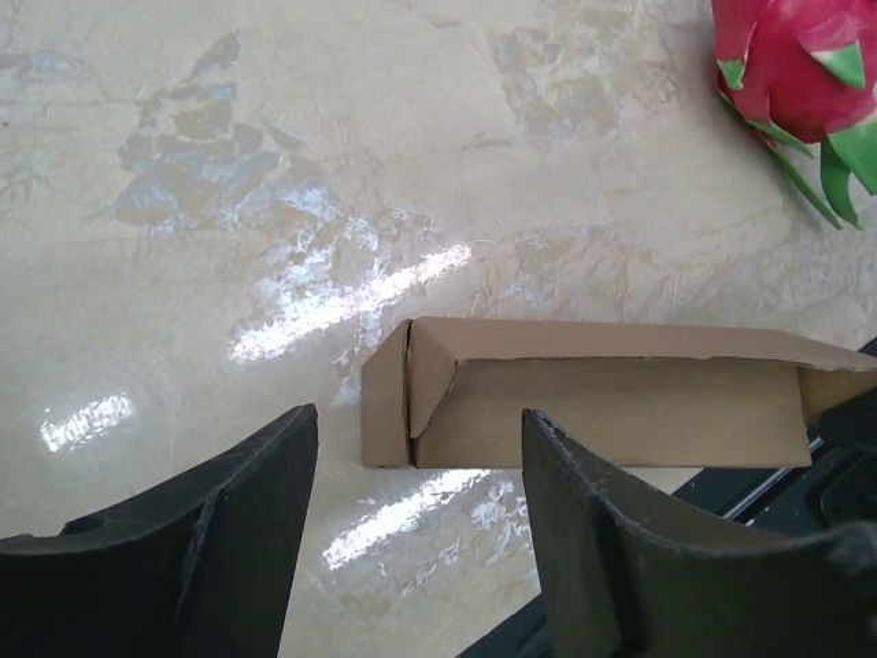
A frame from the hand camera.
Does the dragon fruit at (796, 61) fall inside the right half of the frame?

Yes.

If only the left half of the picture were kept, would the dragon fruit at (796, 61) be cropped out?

Yes.

